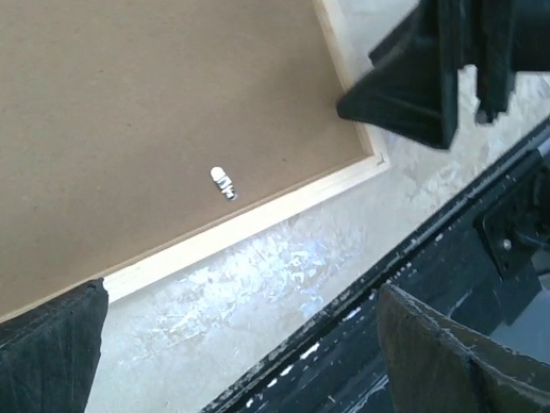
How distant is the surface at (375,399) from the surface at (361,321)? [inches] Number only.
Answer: 2.5
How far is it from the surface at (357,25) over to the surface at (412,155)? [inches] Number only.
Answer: 4.5
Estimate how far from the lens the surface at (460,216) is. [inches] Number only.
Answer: 16.3
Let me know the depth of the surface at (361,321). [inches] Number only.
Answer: 14.0
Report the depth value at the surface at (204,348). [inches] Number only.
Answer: 11.4
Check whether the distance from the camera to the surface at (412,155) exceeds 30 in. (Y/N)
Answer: N
